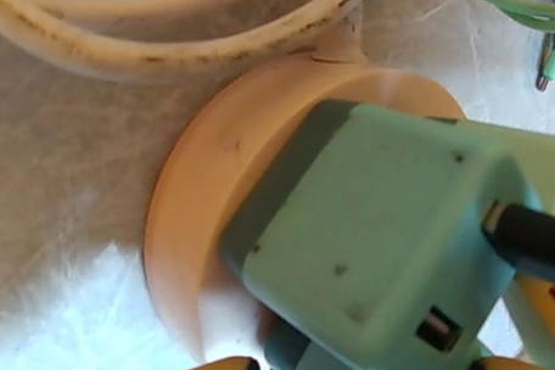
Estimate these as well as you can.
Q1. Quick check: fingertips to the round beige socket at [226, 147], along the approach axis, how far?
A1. Approximately 0.030 m.

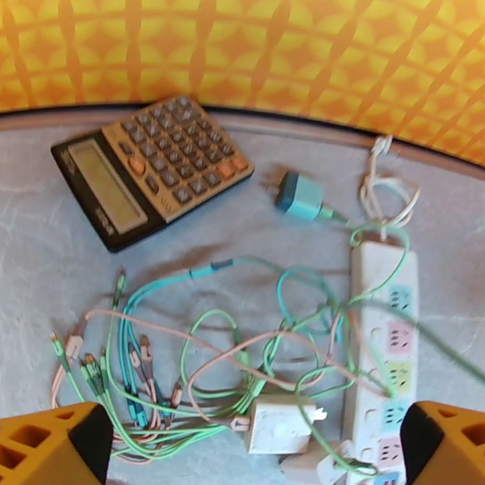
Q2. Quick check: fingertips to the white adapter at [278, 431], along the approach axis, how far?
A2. Approximately 0.113 m.

